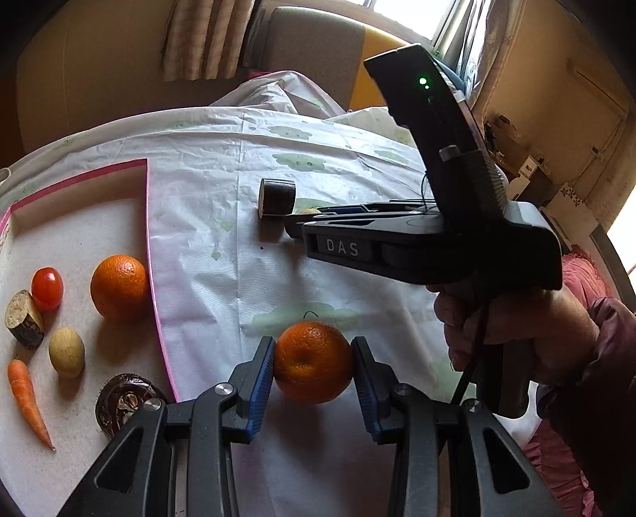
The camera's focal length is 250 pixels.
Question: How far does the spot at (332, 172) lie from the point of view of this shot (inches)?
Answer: The camera is 11 in from the spot at (332, 172).

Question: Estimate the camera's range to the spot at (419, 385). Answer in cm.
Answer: 15 cm or so.

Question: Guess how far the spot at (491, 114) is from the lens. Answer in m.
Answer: 1.23 m.

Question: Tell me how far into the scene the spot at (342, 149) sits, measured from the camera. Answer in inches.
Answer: Approximately 13 in.

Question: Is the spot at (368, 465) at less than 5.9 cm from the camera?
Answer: No

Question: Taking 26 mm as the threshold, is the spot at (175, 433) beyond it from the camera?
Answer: Yes

